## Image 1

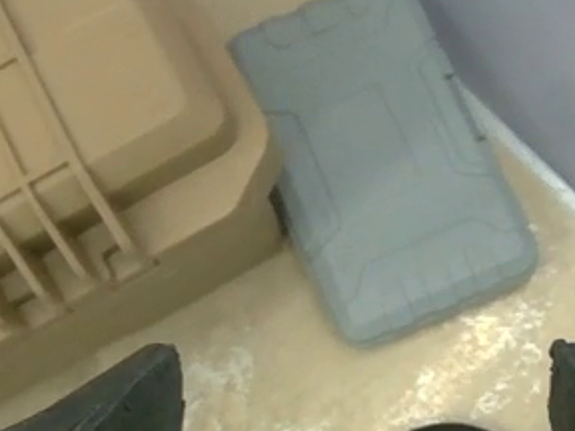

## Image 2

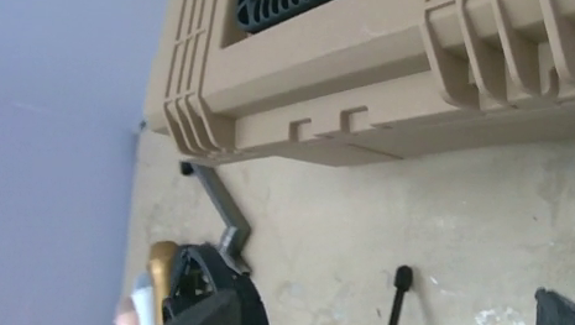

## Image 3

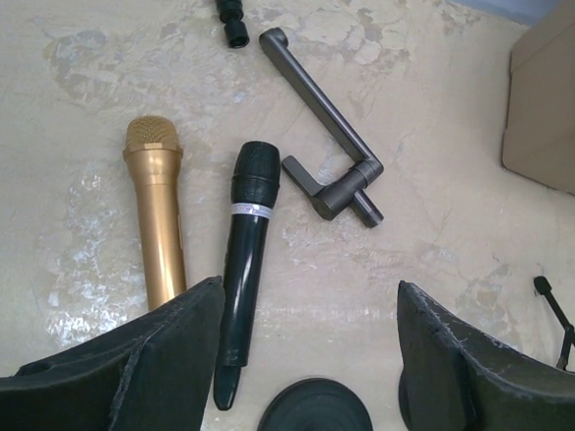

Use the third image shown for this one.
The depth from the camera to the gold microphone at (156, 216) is 36.2 centimeters.
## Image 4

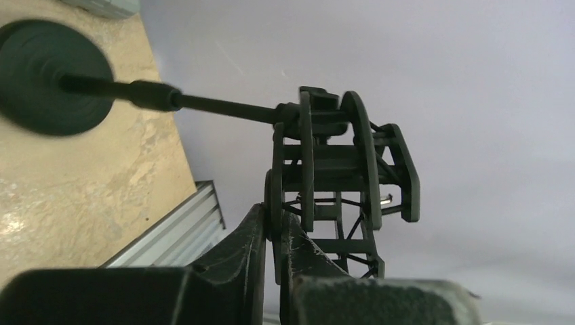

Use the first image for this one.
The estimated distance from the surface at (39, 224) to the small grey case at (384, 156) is 21.7 centimeters.
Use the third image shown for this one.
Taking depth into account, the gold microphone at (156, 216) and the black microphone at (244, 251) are 7.8 centimeters apart.
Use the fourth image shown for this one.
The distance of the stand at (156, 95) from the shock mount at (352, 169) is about 15.7 centimeters.
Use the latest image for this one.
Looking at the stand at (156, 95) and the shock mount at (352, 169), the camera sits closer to the shock mount.
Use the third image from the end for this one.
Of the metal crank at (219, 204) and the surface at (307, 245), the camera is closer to the surface at (307, 245).
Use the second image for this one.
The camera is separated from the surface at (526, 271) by 38.1 centimeters.
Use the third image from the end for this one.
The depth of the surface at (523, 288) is 38.2 centimeters.
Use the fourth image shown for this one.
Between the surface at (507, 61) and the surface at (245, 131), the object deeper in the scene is the surface at (245, 131).
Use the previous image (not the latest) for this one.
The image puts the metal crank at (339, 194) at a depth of 41.8 centimeters.
